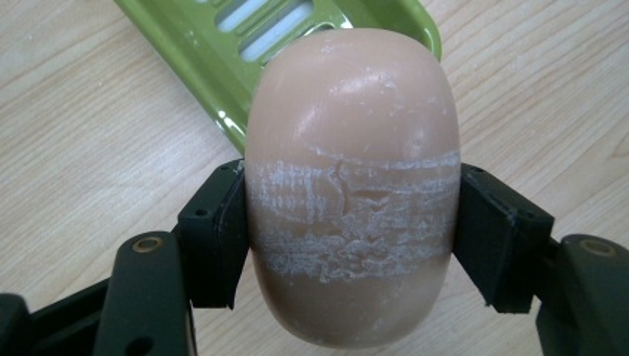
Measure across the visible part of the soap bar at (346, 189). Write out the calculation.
Real size ≈ 4.9 cm
Edge pixels: (247, 189), (457, 189)
Apparent size = 457 - 247 = 210 px
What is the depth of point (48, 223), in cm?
16.2
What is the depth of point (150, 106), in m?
0.158
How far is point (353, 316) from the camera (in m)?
0.077
